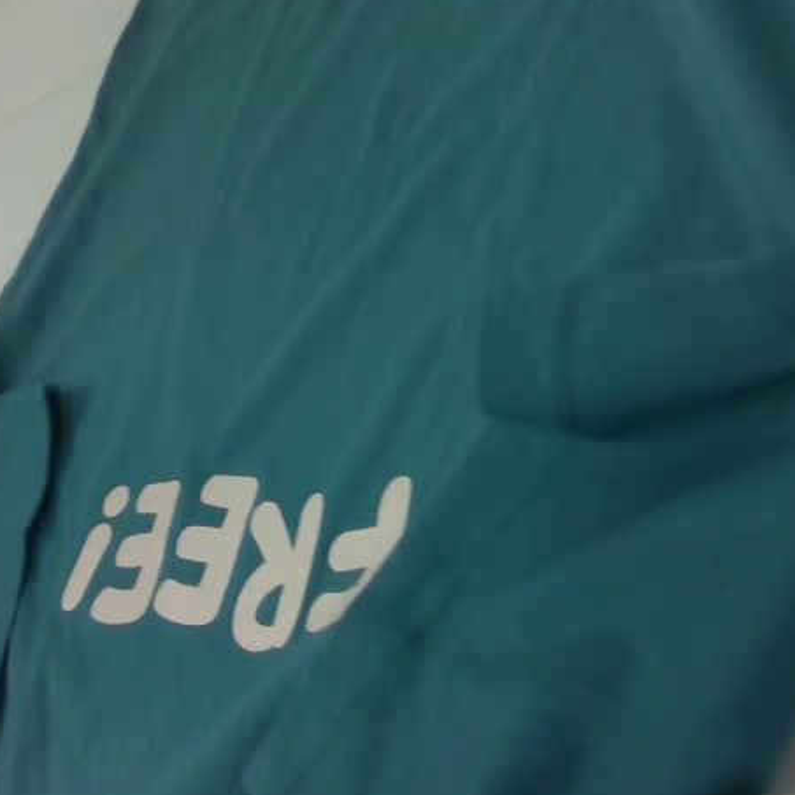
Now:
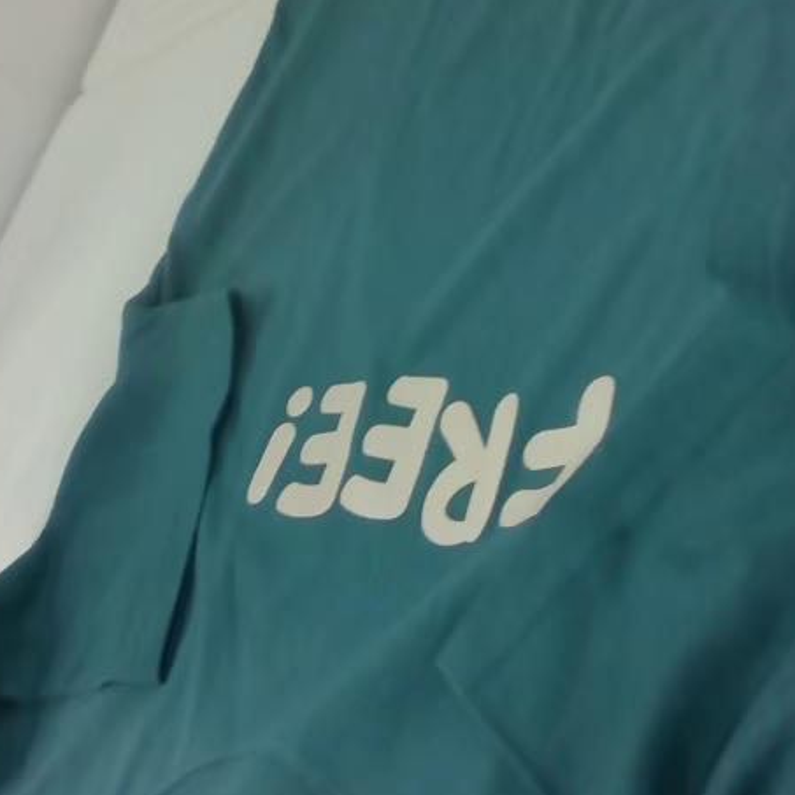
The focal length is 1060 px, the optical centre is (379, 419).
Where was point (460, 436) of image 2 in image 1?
[269, 537]
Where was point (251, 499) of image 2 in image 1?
[66, 605]
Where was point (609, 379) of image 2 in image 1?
[407, 479]
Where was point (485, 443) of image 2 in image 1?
[292, 544]
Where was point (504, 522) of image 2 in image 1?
[310, 626]
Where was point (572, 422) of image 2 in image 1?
[374, 522]
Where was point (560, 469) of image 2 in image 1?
[362, 571]
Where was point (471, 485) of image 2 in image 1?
[279, 588]
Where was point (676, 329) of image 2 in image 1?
[466, 430]
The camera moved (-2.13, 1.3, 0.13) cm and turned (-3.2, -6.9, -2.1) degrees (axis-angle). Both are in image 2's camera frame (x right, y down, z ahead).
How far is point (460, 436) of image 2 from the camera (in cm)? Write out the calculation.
Same point in image 1: (269, 537)
Lens distortion: small
Without the rotation = (269, 537) rotated by (3.2, 6.9, 2.1) degrees = (394, 475)
Disparity in x = 394 − 460 = -66 px
Pixels from centre = 394 − 379 = 15 px
Depth = (focal length × move right − pixels from centre × move ahead) / disparity = (1060 × (-2.13) − 15 × 0.13) / (-66) = (-2257.8 − 1.95) / (-66) = -2259.75 / (-66) = 34.2 cm
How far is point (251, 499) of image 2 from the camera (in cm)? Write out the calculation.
Same point in image 1: (66, 605)
Lens distortion: small
Without the rotation = (66, 605) rotated by (3.2, 6.9, 2.1) degrees = (197, 531)
Disparity in x = 197 − 251 = -54 px
Pixels from centre = 197 − 379 = -182 px
Depth = (focal length × move right − pixels from centre × move ahead) / disparity = (1060 × (-2.13) − (-182) × 0.13) / (-54) = (-2257.8 − (-23.66)) / (-54) = -2234.14 / (-54) = 41.4 cm
